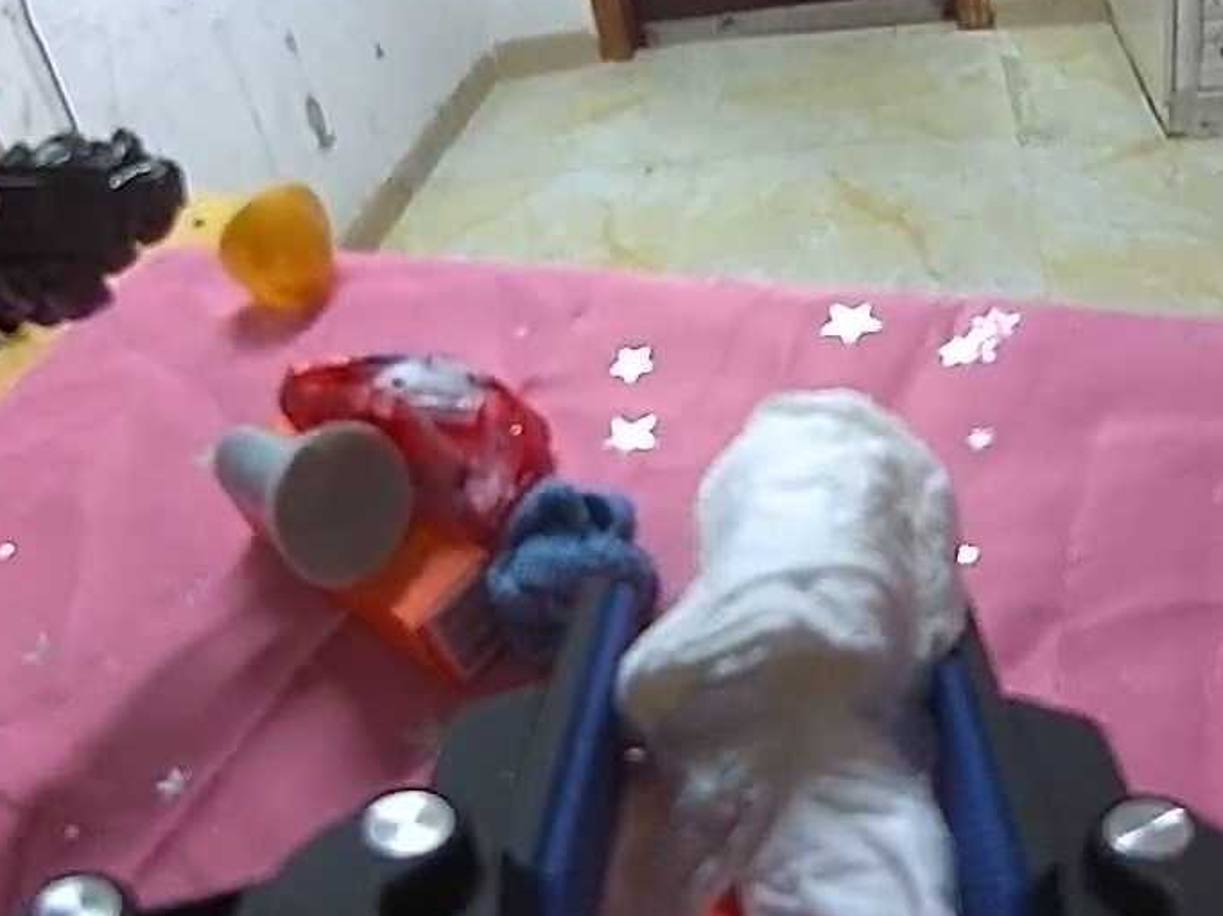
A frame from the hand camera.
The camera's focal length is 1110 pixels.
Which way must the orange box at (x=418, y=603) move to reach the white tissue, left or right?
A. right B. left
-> A. right
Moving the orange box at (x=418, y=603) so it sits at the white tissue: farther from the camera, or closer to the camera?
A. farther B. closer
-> B. closer
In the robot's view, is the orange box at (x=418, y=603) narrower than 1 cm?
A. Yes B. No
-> B. No
